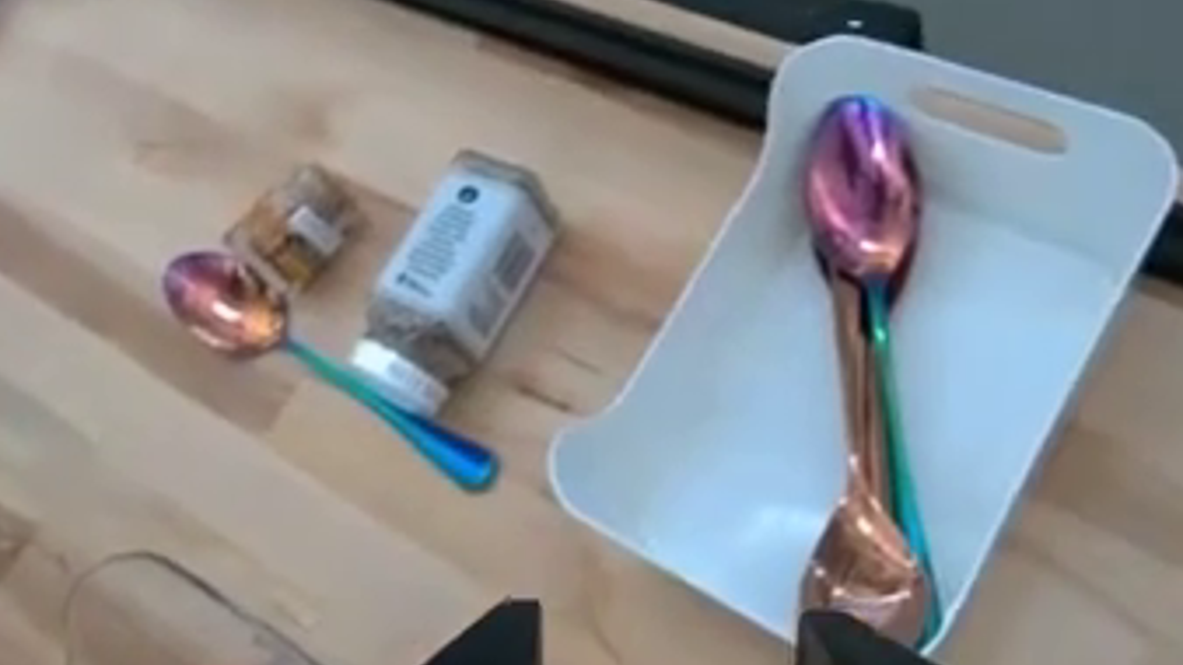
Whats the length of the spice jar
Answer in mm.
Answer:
105
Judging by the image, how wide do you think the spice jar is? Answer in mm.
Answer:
56
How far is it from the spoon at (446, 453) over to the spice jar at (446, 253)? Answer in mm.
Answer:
83
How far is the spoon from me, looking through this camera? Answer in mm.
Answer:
484
